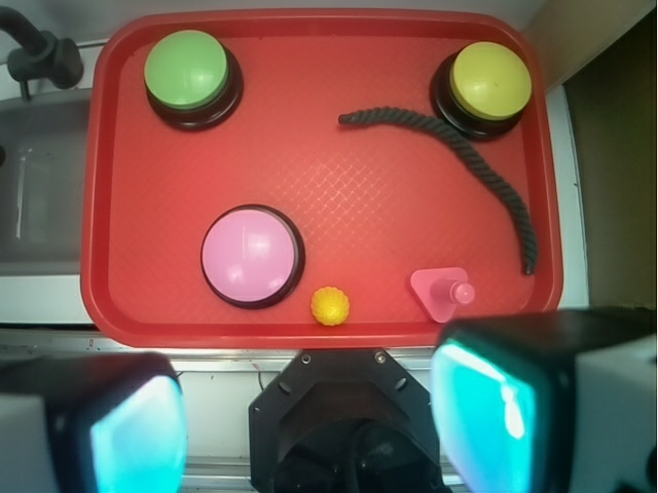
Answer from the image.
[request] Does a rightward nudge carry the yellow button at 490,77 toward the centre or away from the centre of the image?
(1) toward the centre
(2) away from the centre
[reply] (2)
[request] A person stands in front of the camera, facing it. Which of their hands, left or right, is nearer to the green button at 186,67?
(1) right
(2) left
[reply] (1)
